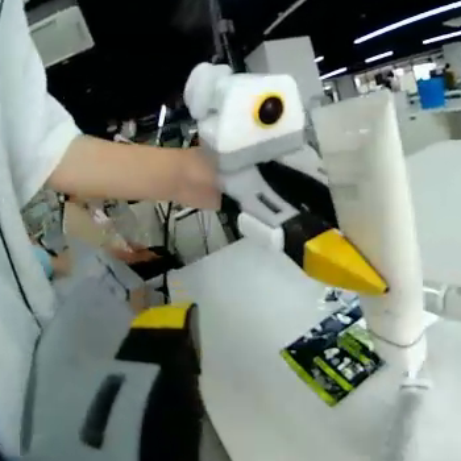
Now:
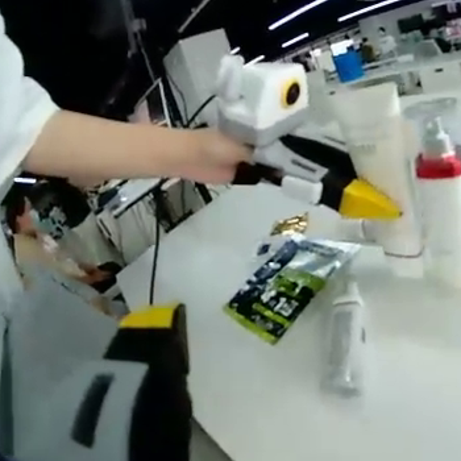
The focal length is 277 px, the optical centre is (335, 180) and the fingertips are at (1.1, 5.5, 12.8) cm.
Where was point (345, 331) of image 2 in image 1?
[412, 417]
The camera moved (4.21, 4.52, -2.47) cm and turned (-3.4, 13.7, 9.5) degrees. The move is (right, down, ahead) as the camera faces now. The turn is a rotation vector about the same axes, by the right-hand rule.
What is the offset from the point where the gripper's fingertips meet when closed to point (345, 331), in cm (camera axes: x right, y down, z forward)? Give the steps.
Same point in image 1: (412, 417)
Lens distortion: too large to triangulate
Depth ≈ 19.7 cm
Right of the camera ≈ 0.8 cm
Down from the camera ≈ 12.0 cm
Offset = (right, down, depth) - fingertips = (0.8, 12.0, 19.7) - (1.1, 5.5, 12.8) = (-0.3, 6.5, 6.9) cm
Is that point where the fingertips would close? no
